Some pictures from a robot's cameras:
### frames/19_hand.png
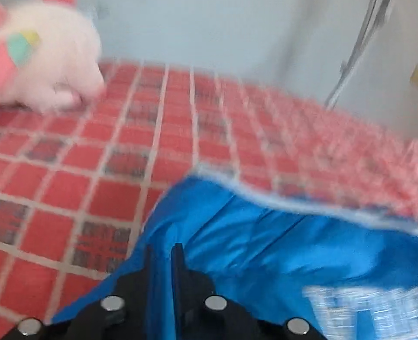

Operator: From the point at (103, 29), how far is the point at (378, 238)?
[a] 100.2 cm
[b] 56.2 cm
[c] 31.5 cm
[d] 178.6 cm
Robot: [a] 100.2 cm
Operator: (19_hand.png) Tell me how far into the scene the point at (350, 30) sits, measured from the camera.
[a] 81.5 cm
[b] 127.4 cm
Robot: [a] 81.5 cm
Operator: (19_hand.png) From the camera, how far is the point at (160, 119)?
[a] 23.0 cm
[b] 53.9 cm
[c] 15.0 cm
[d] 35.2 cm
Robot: [d] 35.2 cm
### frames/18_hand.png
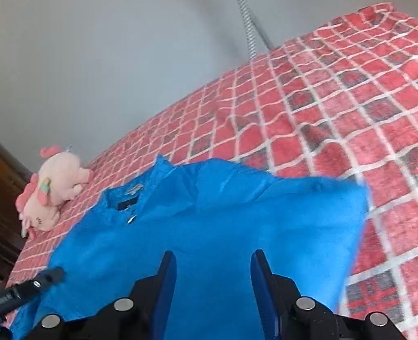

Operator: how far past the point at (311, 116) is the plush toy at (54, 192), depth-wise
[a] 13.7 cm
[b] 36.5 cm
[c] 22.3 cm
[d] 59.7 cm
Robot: [b] 36.5 cm
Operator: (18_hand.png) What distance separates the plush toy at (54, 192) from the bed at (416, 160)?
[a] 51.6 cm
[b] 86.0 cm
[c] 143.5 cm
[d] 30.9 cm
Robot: [b] 86.0 cm
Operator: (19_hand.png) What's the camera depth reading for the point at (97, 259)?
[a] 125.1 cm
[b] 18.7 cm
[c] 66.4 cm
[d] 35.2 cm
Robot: [b] 18.7 cm
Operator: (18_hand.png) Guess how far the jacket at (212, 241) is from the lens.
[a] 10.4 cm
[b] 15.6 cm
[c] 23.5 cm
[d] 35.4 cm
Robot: [c] 23.5 cm
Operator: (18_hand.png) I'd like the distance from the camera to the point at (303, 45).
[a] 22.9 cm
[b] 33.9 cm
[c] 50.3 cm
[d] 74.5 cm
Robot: [c] 50.3 cm
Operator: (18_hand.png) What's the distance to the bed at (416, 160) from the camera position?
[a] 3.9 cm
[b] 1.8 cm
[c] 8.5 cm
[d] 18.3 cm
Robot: [d] 18.3 cm
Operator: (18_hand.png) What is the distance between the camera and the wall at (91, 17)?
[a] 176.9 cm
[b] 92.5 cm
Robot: [b] 92.5 cm
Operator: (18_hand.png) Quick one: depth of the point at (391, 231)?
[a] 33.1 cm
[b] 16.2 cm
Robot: [b] 16.2 cm
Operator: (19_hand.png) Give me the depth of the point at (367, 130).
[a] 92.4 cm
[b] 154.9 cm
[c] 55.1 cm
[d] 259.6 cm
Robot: [c] 55.1 cm
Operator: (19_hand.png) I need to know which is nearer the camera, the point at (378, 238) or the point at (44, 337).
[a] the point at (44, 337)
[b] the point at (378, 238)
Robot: [a] the point at (44, 337)
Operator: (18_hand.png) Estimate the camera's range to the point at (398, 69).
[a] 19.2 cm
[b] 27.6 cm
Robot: [b] 27.6 cm
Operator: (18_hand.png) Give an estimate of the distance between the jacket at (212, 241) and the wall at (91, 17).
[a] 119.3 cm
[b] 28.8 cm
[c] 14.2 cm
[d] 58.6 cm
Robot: [a] 119.3 cm
